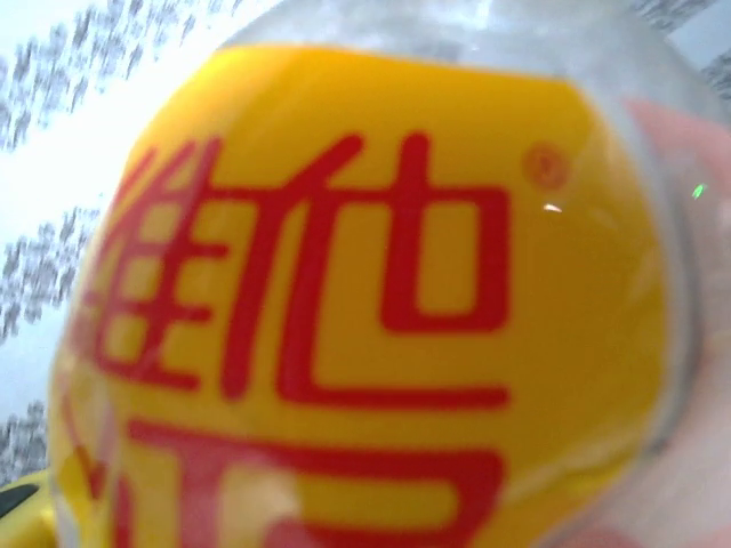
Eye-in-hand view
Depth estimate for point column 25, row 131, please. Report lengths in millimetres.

about 408 mm

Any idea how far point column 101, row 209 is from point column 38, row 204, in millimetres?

about 53 mm

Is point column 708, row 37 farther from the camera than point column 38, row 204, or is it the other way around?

point column 708, row 37

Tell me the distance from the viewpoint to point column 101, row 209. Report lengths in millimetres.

about 435 mm

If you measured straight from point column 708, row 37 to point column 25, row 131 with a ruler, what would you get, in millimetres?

about 812 mm

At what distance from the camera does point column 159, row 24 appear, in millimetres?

about 422 mm

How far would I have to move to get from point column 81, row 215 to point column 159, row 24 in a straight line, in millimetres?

about 197 mm

